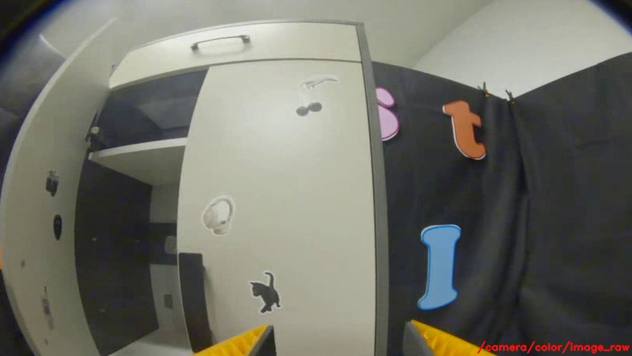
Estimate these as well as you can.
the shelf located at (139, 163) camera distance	0.410 m
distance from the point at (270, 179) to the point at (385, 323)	0.255 m
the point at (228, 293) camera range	0.257 m
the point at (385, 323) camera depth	0.262 m
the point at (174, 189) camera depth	0.592 m
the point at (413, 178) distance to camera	0.736 m
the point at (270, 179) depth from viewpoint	0.307 m
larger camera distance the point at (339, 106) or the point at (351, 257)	The point at (339, 106)
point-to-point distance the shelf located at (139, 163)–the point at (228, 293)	0.346 m
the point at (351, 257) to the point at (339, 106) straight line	0.235 m
